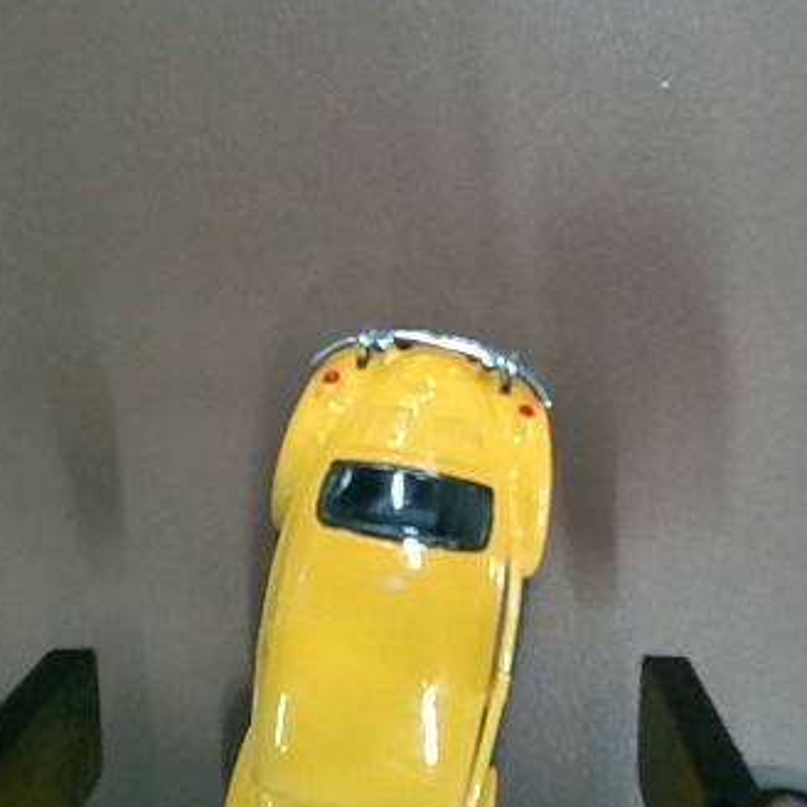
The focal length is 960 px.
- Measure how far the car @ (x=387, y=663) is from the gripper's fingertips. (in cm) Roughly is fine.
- about 2 centimetres
